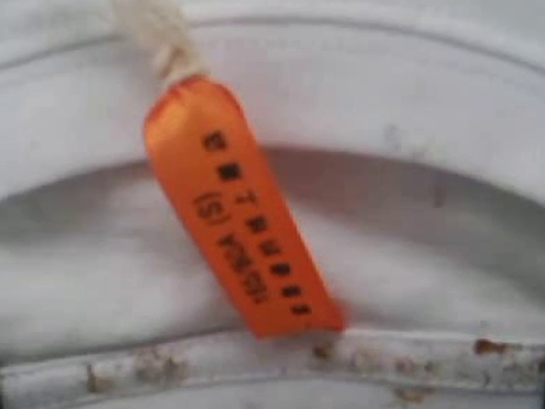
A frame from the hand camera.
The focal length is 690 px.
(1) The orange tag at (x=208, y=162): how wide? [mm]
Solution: about 13 millimetres
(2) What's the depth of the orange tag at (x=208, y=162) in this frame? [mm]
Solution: about 87 millimetres
